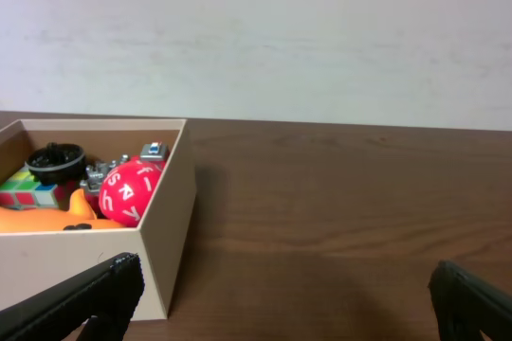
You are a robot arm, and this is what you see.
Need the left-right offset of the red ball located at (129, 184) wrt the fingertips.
5.5 in left
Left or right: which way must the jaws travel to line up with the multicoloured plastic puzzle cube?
Left
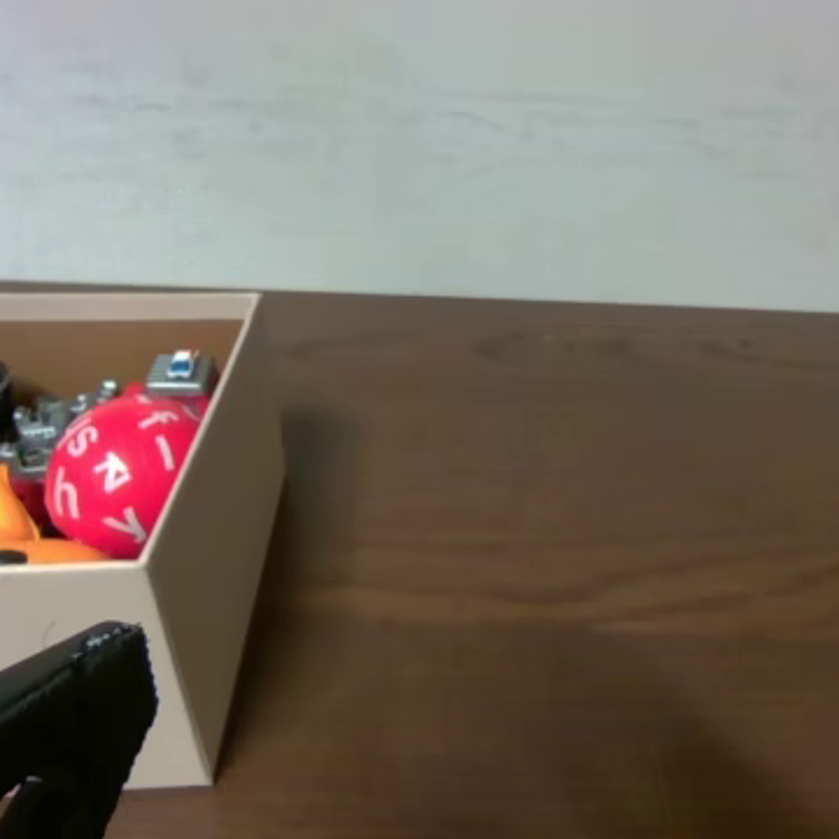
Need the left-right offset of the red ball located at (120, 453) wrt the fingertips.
5.5 in left
